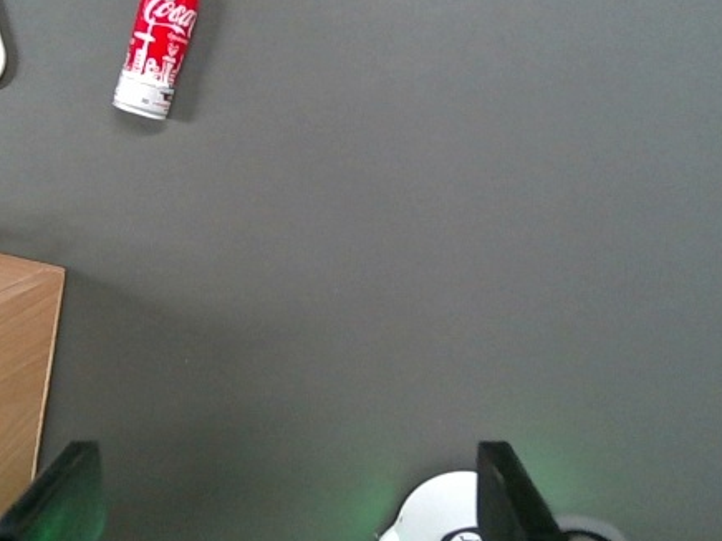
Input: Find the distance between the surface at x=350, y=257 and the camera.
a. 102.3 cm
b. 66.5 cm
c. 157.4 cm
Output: b
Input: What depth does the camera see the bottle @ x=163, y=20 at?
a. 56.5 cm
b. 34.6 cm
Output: a
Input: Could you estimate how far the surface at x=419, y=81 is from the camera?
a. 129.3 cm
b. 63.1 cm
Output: b
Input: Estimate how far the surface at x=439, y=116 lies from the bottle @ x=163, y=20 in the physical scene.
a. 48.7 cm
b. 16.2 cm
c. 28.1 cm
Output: c
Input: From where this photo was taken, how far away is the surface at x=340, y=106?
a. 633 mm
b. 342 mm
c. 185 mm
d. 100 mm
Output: a
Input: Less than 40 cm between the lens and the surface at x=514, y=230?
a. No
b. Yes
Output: a
